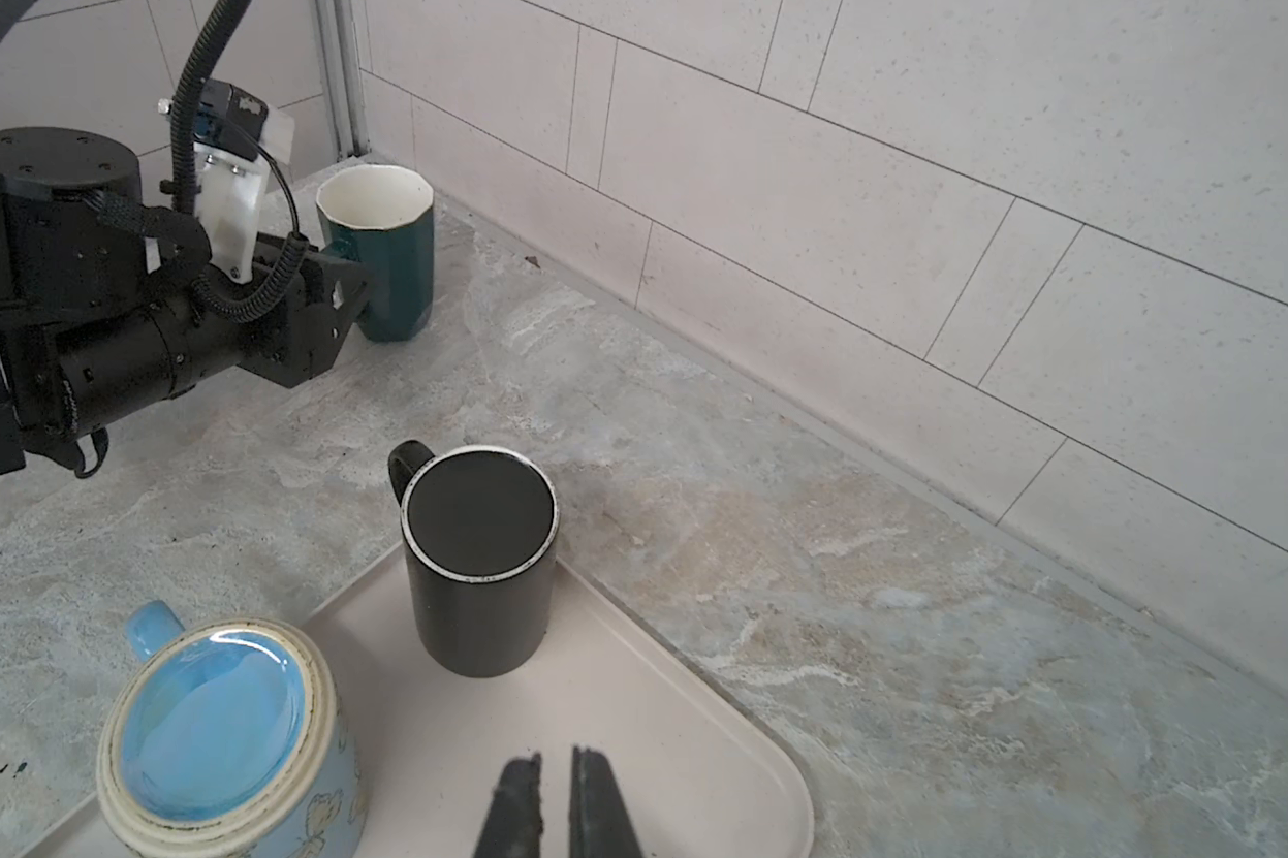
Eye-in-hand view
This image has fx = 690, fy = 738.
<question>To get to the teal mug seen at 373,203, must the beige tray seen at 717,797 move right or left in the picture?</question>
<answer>left</answer>
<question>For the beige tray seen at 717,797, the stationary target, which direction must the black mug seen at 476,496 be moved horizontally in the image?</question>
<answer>right</answer>
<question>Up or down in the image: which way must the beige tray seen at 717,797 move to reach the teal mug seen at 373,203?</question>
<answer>up</answer>
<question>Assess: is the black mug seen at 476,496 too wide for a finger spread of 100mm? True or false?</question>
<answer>false</answer>
